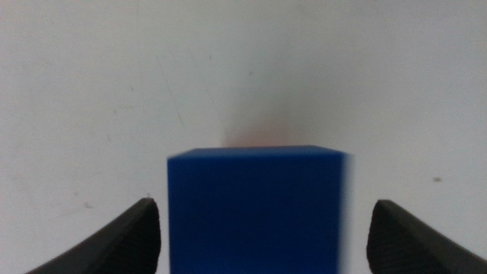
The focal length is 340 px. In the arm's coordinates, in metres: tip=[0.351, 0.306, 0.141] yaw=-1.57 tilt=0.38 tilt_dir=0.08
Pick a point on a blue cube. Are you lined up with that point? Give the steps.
Blue cube: at (257, 209)
Going straight down, the gripper lands at: (261, 213)
Offset right in the image ≈ -0.002 m
Offset up in the image ≈ 0.002 m
Image right, in the arm's axes = (cos(yaw), sin(yaw)) = (cos(-1.57), sin(-1.57)) = (0.001, -1.000)
Image up, in the arm's axes = (-sin(yaw), cos(yaw)) = (1.000, 0.001)
Move = offset right × image right + offset up × image up = -0.002 × (0.001, -1.000) + 0.002 × (1.000, 0.001) = (0.002, 0.002) m
New position = tip + move = (0.351, 0.306) + (0.002, 0.002) = (0.353, 0.308) m
Length of the move = √(0.002² + 0.002²) = 0.003 m
Lined up (within 0.02 m)? 0.003 < 0.02, so yes
